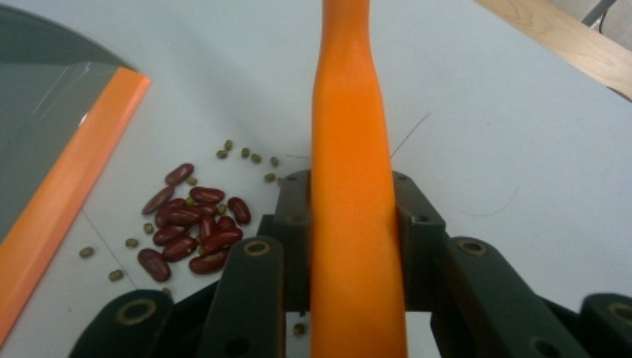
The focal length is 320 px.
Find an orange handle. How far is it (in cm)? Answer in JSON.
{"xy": [358, 325], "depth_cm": 7.3}
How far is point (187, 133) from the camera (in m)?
0.169
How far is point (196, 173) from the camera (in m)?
0.160
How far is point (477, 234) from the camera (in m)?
0.163
